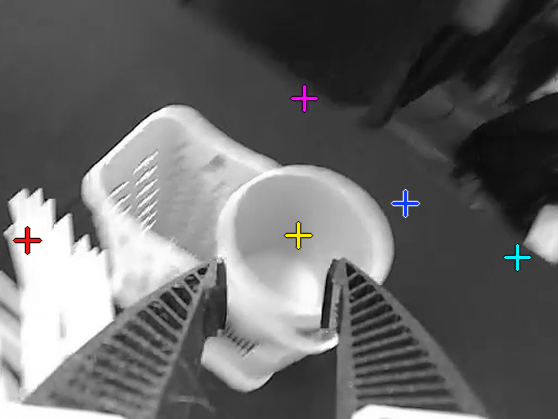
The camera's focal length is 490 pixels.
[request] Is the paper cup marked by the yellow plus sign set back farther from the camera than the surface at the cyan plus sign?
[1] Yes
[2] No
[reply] [2]
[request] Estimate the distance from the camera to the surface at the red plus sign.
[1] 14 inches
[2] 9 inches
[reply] [1]
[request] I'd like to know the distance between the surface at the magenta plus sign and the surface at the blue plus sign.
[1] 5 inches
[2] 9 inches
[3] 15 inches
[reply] [1]
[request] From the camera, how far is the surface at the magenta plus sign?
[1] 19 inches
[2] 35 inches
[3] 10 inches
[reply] [1]
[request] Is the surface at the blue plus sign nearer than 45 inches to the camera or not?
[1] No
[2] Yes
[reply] [2]
